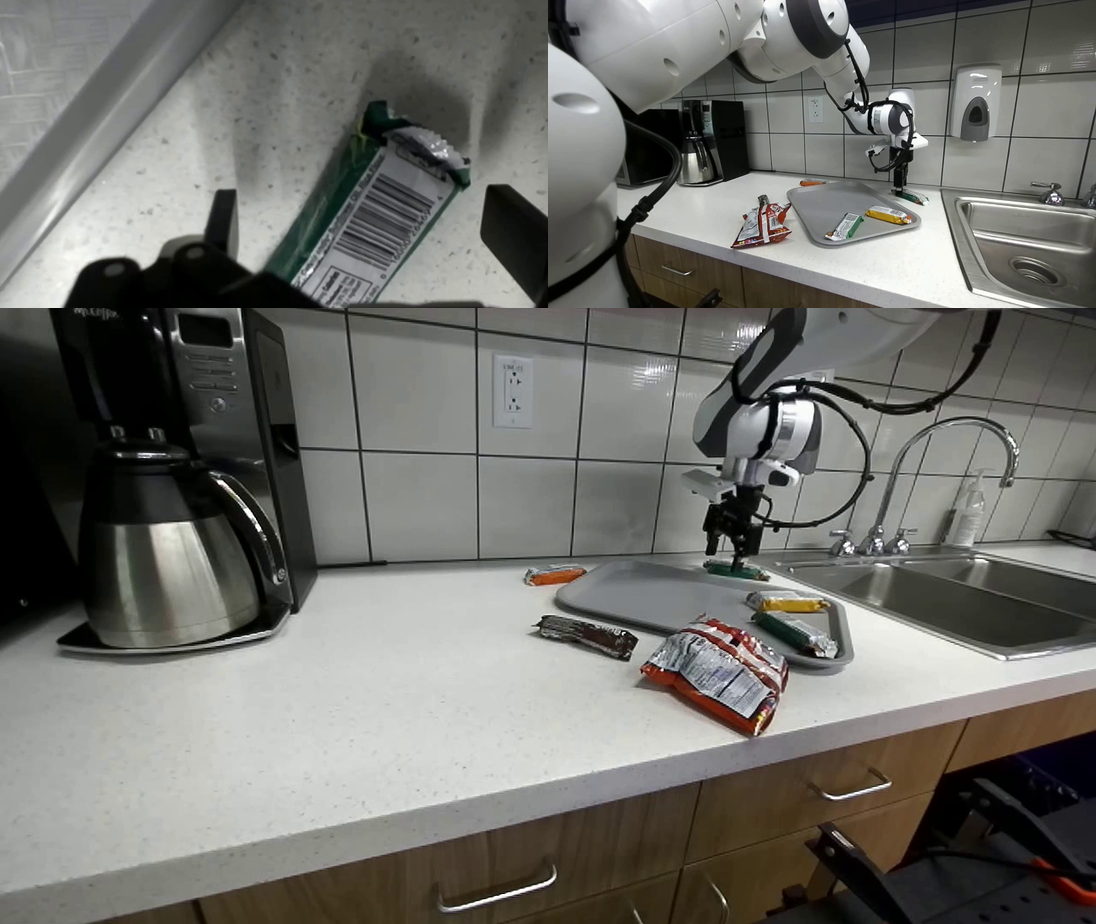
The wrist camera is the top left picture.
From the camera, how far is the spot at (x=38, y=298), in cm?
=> 18.1 centimetres
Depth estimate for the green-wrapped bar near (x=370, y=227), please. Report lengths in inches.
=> 6.3 inches
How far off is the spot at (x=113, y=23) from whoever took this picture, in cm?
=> 14.5 centimetres
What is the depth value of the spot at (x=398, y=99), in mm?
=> 170 millimetres
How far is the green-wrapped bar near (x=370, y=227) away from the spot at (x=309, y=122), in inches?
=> 1.7 inches
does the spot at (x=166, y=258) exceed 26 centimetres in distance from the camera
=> no
